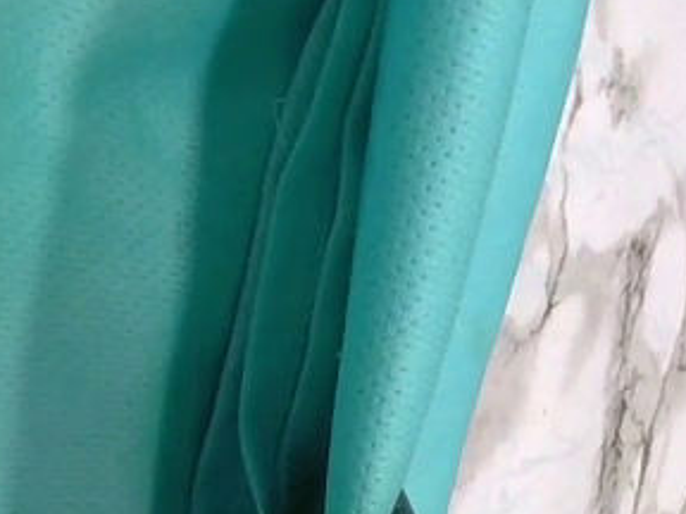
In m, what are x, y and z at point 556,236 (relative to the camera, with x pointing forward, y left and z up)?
(0.201, -0.046, 0.004)

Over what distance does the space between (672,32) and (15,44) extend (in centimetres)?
16.3

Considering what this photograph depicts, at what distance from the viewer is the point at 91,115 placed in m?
0.121

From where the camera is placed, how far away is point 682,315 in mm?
250

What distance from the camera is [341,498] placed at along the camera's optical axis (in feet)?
0.353

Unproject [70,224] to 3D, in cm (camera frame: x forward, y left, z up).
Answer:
(12.1, 3.4, 0.4)

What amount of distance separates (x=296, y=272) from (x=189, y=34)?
34 millimetres

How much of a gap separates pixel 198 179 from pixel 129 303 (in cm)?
1.9

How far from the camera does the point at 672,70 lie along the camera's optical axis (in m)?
0.227

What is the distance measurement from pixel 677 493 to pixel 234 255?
0.619 feet

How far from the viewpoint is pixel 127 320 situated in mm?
128

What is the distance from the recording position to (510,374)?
7.68 inches

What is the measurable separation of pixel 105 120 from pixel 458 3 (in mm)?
46

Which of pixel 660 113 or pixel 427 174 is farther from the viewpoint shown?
pixel 660 113

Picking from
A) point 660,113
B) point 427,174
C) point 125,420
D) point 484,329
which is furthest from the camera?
point 660,113

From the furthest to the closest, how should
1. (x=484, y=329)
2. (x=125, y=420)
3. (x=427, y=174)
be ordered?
(x=484, y=329) > (x=125, y=420) > (x=427, y=174)

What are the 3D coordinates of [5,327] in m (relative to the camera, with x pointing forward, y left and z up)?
(0.117, 0.041, -0.009)

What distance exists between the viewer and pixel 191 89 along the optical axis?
0.426 feet

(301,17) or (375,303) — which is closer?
(375,303)

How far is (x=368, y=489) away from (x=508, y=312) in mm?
92

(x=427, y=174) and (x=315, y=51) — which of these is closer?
(x=427, y=174)

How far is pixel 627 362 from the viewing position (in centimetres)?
23.3

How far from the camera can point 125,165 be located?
0.125m
